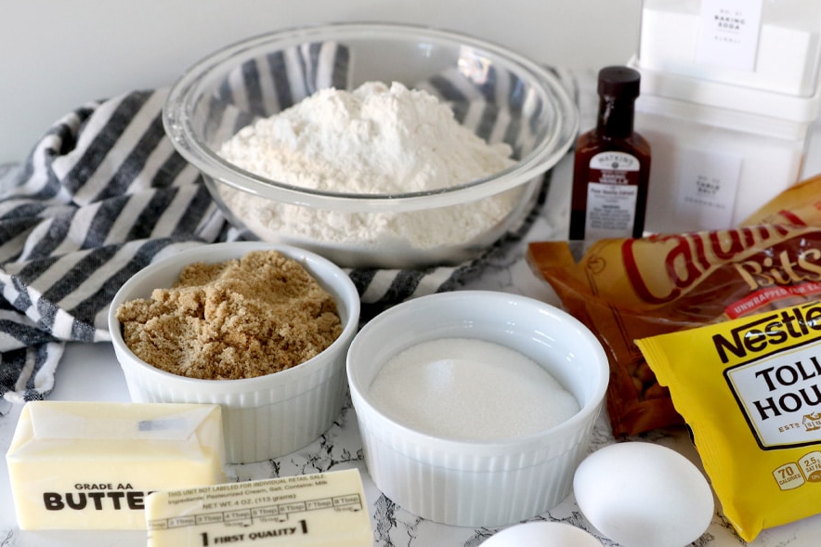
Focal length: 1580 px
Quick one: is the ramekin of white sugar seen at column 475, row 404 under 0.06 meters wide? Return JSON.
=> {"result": false}
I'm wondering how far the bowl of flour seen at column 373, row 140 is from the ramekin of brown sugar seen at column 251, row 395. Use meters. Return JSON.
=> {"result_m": 0.158}
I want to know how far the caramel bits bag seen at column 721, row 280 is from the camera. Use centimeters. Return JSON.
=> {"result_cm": 74.4}
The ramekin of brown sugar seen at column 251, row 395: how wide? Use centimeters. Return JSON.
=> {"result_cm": 10.8}
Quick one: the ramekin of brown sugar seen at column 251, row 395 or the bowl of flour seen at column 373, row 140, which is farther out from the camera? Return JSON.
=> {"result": "bowl of flour"}
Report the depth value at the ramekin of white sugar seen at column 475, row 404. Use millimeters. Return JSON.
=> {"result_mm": 666}
